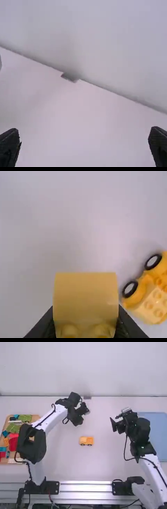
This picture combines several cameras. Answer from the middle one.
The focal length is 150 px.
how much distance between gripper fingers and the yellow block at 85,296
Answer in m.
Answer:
0.026
